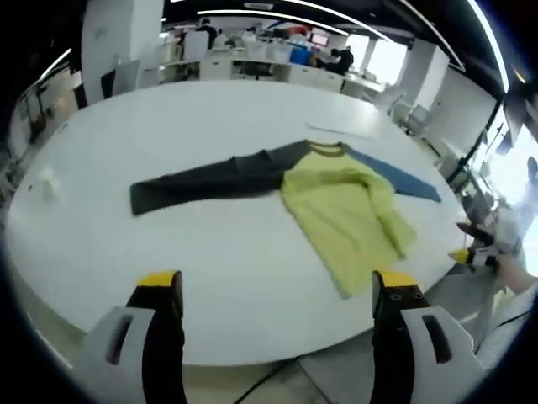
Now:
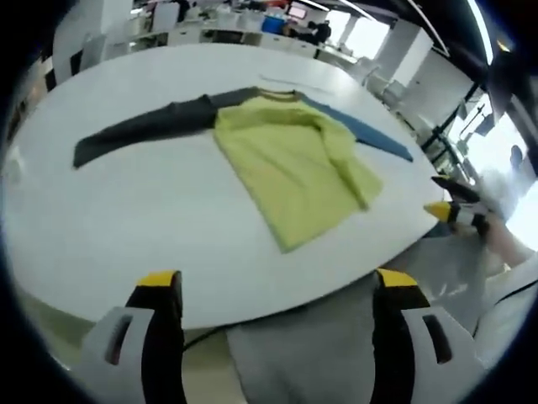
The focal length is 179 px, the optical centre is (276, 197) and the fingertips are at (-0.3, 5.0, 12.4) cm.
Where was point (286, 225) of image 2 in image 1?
[347, 280]
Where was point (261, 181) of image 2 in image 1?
[326, 243]
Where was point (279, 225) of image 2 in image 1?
[342, 280]
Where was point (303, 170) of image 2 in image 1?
[357, 230]
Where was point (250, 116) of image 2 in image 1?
[312, 179]
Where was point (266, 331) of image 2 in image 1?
[336, 359]
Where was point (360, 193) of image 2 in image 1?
[399, 245]
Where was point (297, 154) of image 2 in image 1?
[350, 214]
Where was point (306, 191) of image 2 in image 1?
[359, 249]
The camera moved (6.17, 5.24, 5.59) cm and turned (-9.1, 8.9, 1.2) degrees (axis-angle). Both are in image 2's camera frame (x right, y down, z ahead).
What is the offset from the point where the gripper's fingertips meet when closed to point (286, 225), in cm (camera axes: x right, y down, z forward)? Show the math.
Same point in image 1: (347, 280)
Lens distortion: too large to triangulate
Depth ≈ 22.4 cm
Right of the camera = (x - centre x) · depth / focal length = (286 - 276) · 22.4 / 179 = 1.3 cm
Down from the camera = (y - centre y) · depth / focal length = (225 - 197) · 22.4 / 179 = 3.5 cm
From the fingertips = (right, down, depth) - fingertips = (1.3, 3.5, 22.4) - (-0.3, 5.0, 12.4) = (1.6, -1.5, 10.0) cm
Would closing now pinch that exact spot? no
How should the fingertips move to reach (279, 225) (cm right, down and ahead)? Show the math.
Same point in image 1: (342, 280)
Lens distortion: too large to triangulate
Depth ≈ 22.1 cm
Right of the camera = (x - centre x) · depth / focal length = (279 - 276) · 22.1 / 179 = 0.4 cm
Down from the camera = (y - centre y) · depth / focal length = (225 - 197) · 22.1 / 179 = 3.5 cm
From the fingertips = (right, down, depth) - fingertips = (0.4, 3.5, 22.1) - (-0.3, 5.0, 12.4) = (0.7, -1.5, 9.7) cm
Would closing now pinch that exact spot? no
